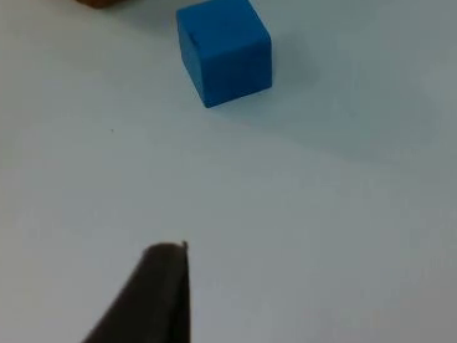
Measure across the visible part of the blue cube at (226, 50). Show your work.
Physical size ≈ 6.7 cm
Endpoints: (210, 0), (242, 96)
Size in the image = √((242 - 210)² + (96 - 0)²) = 101 px
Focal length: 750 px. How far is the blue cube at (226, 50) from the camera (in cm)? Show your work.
Depth = focal length · physical size / size in the image = 750 · 6.7 / 101 = 49.8 cm
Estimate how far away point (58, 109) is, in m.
0.51
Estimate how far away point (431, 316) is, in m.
0.40
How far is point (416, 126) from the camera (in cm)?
48.5
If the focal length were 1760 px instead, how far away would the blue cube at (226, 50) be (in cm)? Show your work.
Depth = focal length · physical size / size in the image = 1760 · 6.7 / 101 = 116.8 cm
